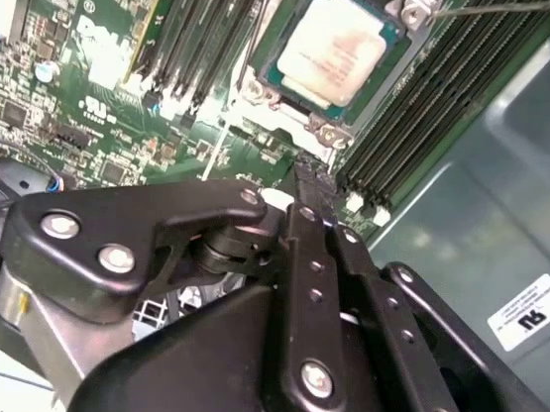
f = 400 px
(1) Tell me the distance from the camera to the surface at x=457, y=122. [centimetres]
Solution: Approximately 22.0 centimetres
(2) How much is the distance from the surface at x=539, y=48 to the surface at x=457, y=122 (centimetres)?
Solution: Approximately 5.2 centimetres
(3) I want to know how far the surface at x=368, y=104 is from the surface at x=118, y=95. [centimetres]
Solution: Approximately 13.4 centimetres
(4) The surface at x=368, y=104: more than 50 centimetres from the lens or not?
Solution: No
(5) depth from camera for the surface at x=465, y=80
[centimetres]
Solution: Approximately 20.7 centimetres
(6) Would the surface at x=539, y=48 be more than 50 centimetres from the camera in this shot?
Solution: No
